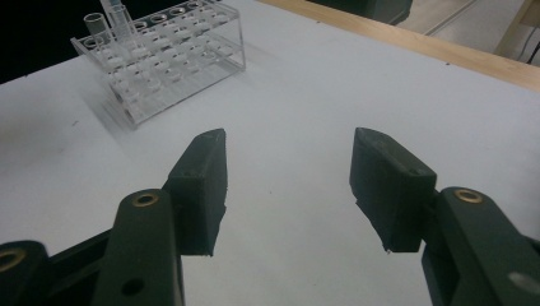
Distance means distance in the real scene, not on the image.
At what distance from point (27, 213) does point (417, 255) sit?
0.30 metres

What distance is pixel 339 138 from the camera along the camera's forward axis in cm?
26.4

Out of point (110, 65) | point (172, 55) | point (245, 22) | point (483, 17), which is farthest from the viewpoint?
point (483, 17)

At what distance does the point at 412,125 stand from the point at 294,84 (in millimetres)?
135

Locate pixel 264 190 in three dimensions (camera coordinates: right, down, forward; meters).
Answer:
(-0.005, 0.031, 0.230)

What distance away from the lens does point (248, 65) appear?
36.0cm

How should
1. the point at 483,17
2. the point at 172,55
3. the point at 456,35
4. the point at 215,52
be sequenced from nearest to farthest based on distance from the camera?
the point at 172,55 → the point at 215,52 → the point at 456,35 → the point at 483,17

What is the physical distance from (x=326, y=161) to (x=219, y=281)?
0.13m

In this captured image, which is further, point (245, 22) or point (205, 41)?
point (245, 22)

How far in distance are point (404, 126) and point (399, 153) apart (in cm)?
21.0

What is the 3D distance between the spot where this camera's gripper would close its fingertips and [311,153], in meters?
0.14

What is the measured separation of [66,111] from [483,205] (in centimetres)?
38.1

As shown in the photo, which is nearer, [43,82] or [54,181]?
[54,181]

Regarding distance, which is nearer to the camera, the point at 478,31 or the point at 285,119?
the point at 285,119

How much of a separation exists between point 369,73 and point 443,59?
13.5 centimetres

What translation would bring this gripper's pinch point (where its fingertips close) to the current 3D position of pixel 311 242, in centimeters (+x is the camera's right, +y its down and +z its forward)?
(2.1, 5.8, 8.5)

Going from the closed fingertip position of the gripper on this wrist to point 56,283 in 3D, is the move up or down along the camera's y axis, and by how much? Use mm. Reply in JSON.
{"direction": "down", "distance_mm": 22}

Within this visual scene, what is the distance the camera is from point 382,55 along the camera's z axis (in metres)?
0.36

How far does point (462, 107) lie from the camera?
11.17 inches

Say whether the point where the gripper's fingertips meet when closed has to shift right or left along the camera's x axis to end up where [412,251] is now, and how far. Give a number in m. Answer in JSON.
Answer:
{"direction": "right", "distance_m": 0.033}

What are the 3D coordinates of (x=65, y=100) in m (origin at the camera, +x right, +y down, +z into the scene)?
(-0.245, -0.063, 0.329)

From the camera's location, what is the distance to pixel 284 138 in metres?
0.27

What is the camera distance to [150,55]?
0.863 ft

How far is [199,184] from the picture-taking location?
73mm

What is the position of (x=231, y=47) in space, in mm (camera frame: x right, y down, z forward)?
(-45, -123, 323)

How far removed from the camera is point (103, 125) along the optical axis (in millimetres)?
295

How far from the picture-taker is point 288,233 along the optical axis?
20.3cm
